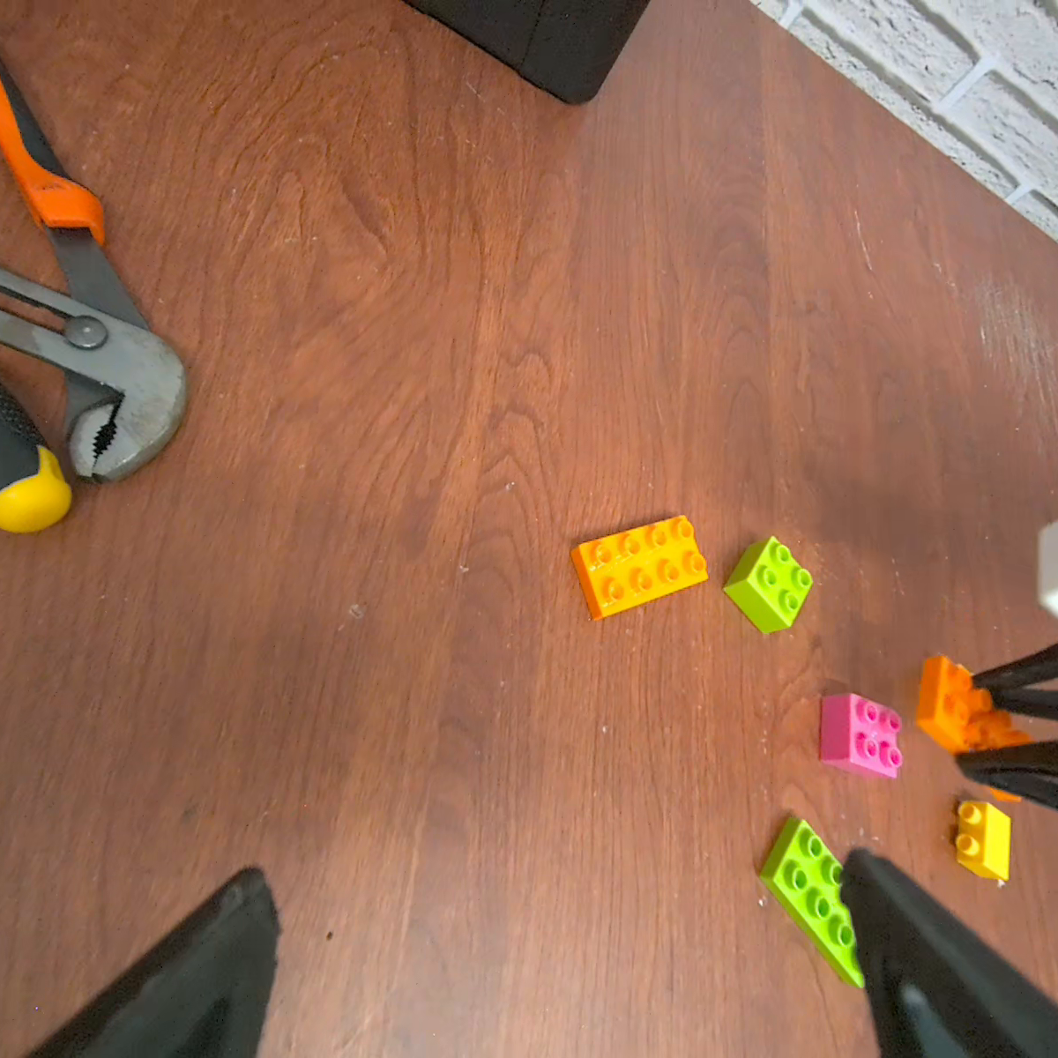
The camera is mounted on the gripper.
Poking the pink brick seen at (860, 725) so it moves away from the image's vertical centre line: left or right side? left
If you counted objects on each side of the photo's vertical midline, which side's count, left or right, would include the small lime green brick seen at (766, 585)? right
